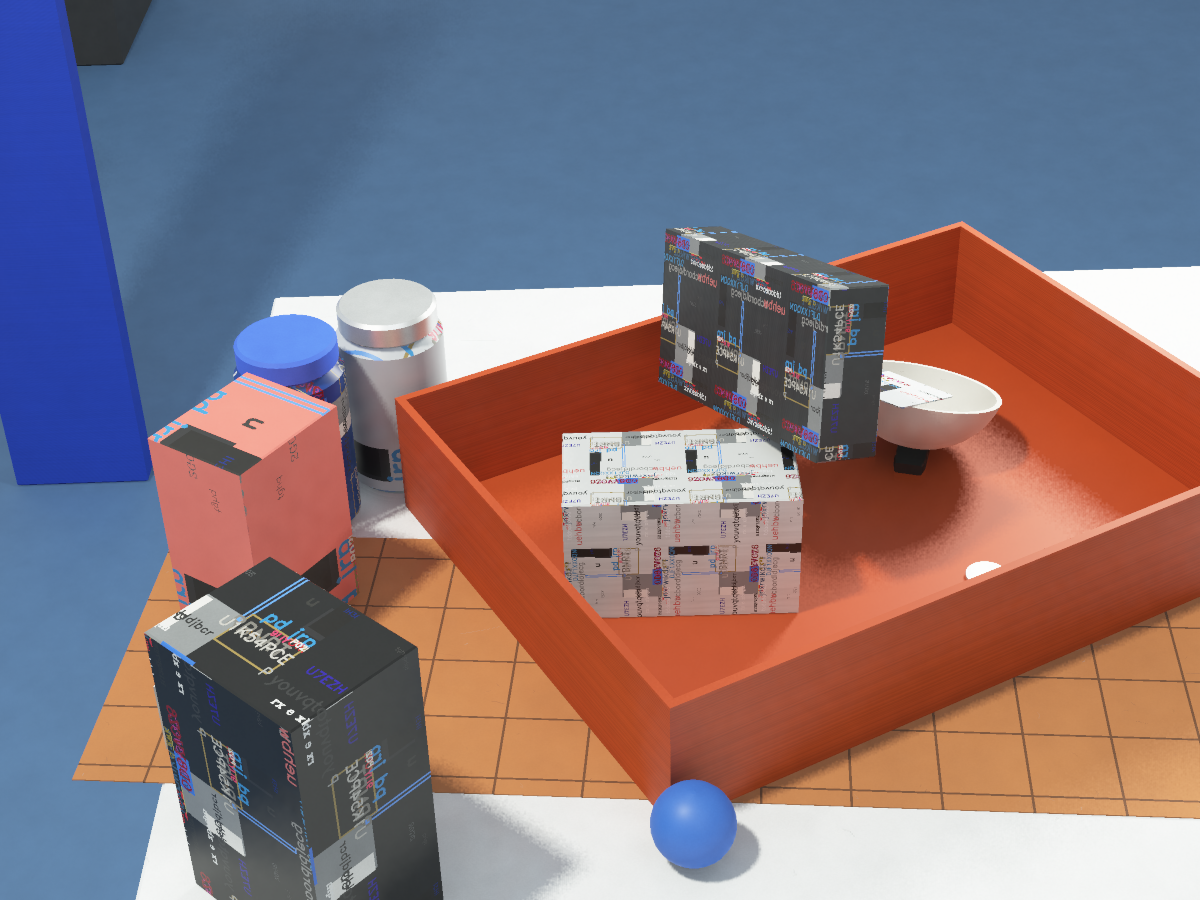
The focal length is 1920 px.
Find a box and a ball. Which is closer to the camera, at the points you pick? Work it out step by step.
Box: at (296, 744), depth ≈ 74.7 cm
Ball: at (693, 824), depth ≈ 85.6 cm
Compare the depths: 74.7 < 85.6
Closer to the camera: box
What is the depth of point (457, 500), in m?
1.03
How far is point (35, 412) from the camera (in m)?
2.38
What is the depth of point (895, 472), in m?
1.13
